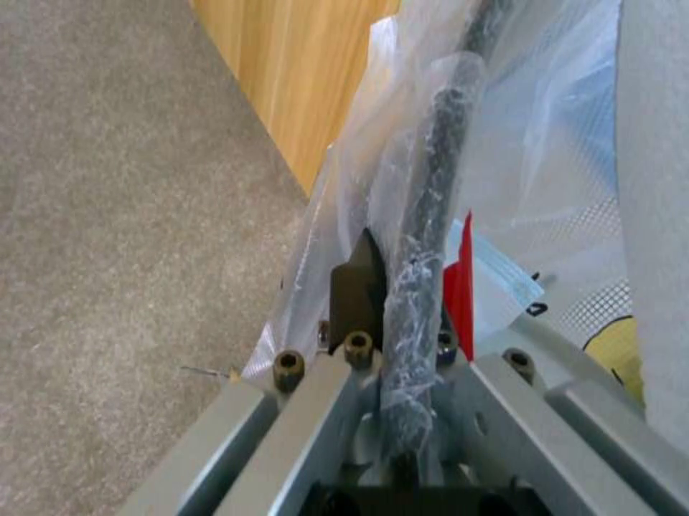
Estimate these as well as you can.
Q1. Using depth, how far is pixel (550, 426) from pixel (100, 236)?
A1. about 46 cm

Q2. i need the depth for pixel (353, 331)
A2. about 11 cm

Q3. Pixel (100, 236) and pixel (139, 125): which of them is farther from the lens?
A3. pixel (139, 125)

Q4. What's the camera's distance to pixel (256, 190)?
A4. about 49 cm

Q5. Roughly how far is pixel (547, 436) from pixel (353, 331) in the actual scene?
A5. about 5 cm

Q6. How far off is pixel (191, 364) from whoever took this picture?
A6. about 38 cm

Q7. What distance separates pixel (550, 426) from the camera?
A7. about 7 cm

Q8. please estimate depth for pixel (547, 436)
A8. about 7 cm

